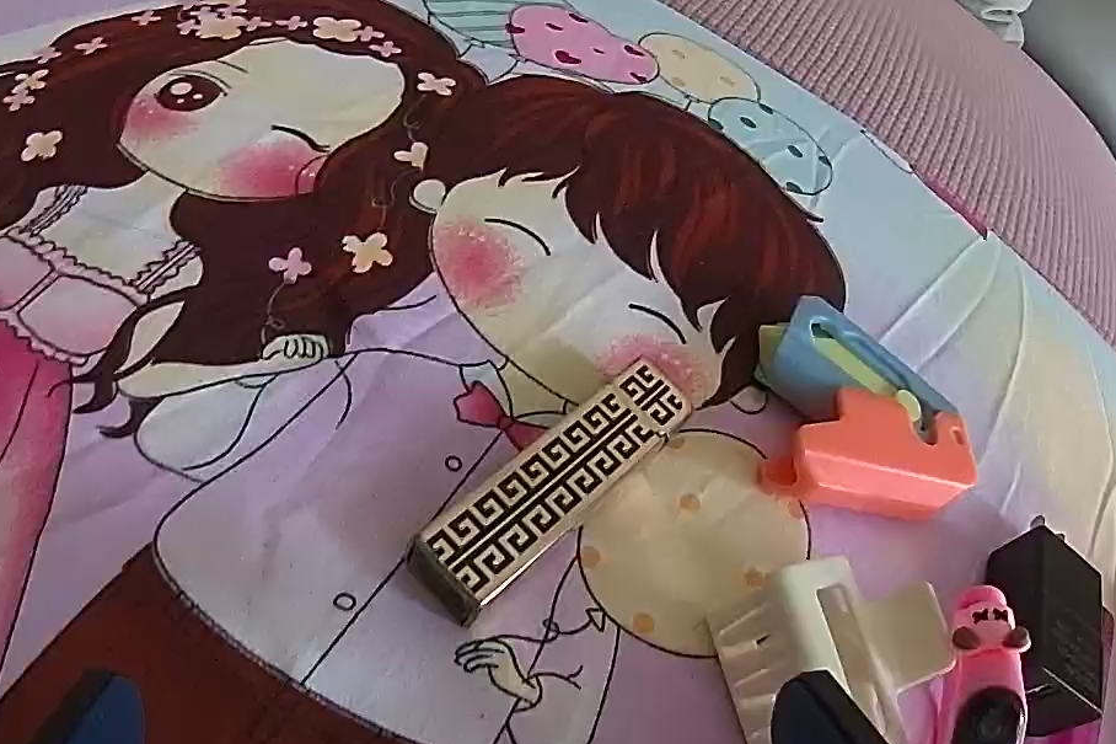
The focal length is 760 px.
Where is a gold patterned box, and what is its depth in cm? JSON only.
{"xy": [556, 490], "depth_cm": 16.3}
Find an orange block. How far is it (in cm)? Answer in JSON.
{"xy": [875, 460], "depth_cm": 17.5}
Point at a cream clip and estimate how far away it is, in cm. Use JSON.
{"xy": [811, 649], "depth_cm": 13.7}
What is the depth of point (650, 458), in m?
0.19
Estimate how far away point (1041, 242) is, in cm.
32.5
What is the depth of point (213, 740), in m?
0.13
